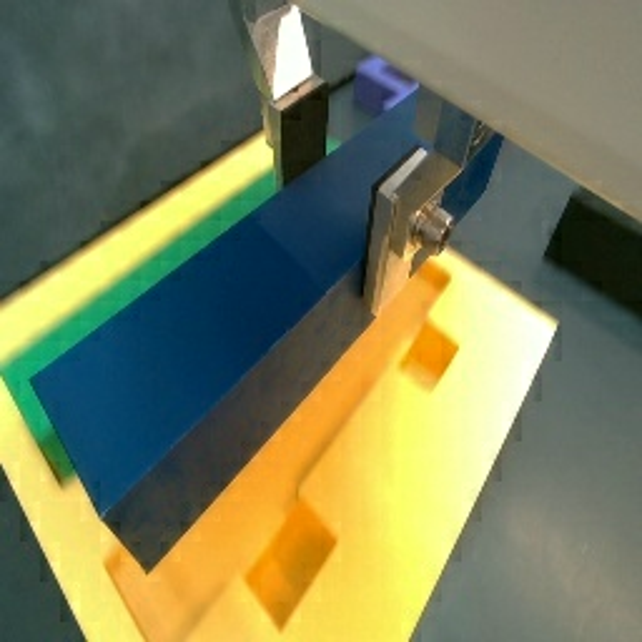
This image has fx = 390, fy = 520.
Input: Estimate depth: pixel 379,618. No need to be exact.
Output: 14 cm from the camera.
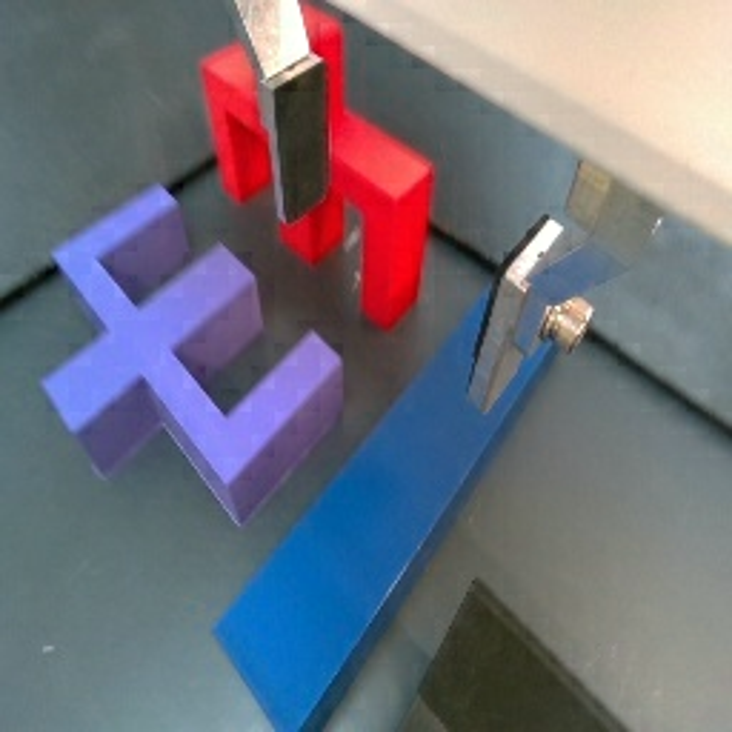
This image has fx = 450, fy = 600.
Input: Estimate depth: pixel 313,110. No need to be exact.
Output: 13 cm from the camera.
